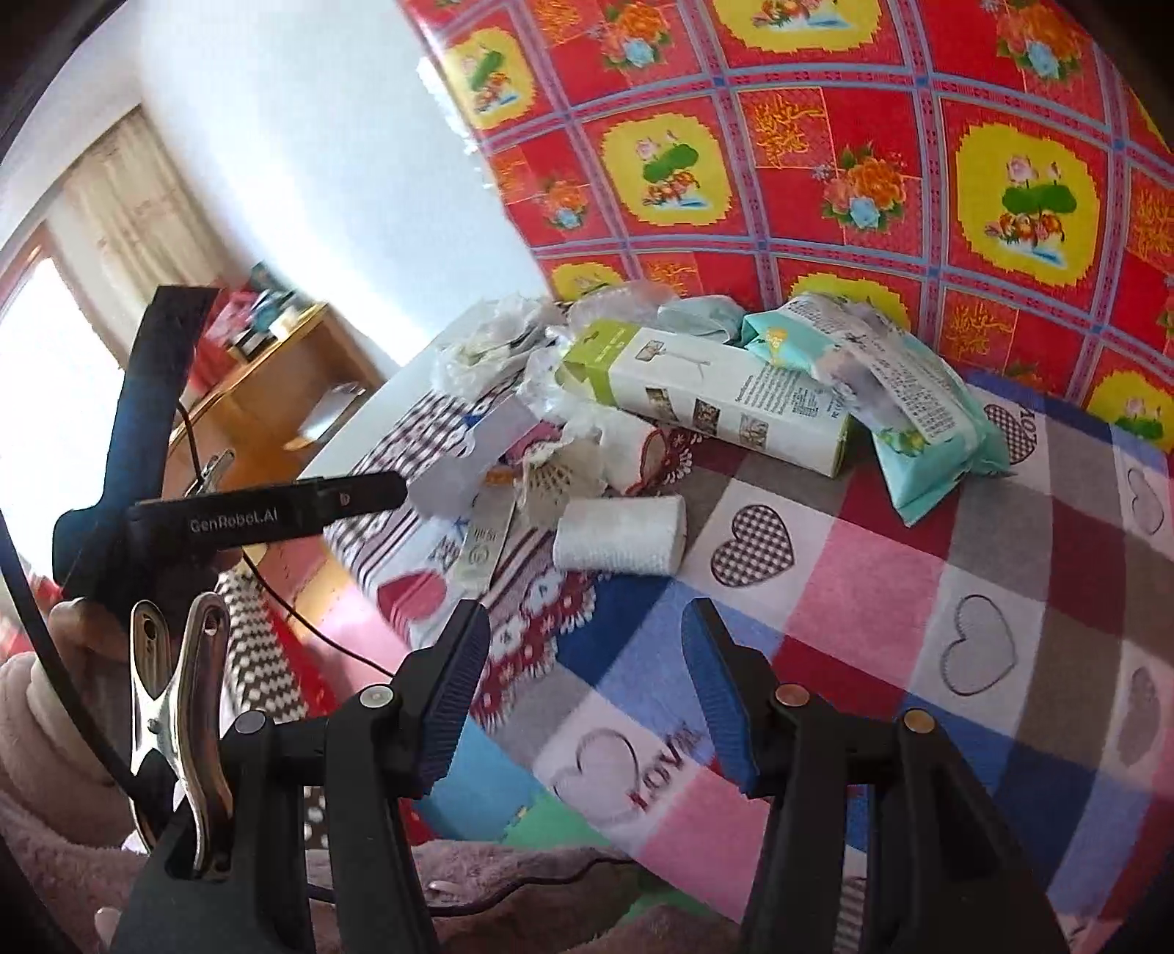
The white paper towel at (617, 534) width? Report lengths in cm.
The white paper towel at (617, 534): about 4.6 centimetres.
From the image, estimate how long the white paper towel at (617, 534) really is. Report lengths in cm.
Looks like 8.2 centimetres.
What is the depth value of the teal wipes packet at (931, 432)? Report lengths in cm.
It's about 17.3 centimetres away.
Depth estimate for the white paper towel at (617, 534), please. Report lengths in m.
About 0.271 metres from the camera.
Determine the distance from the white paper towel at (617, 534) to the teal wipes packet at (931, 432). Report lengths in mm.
Somewhere around 188 millimetres.
